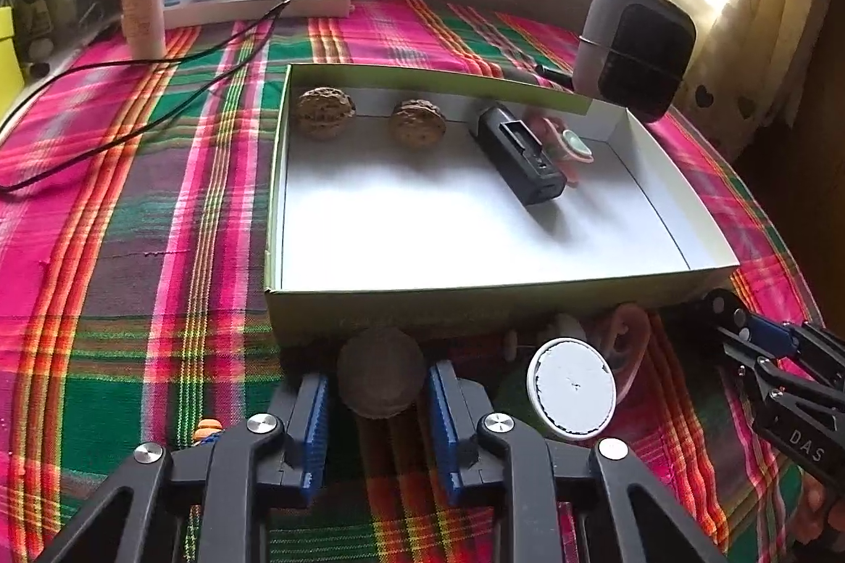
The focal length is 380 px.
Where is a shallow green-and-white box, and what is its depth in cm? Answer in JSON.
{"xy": [502, 288], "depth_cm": 11.1}
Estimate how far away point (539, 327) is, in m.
0.136
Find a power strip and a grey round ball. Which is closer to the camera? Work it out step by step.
Power strip: at (255, 5), depth ≈ 31.1 cm
Grey round ball: at (382, 381), depth ≈ 11.1 cm
Depths: 11.1 < 31.1
Closer to the camera: grey round ball
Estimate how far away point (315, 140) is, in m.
0.197
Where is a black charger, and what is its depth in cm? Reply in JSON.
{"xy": [521, 156], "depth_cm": 18.5}
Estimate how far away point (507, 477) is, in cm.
6.3
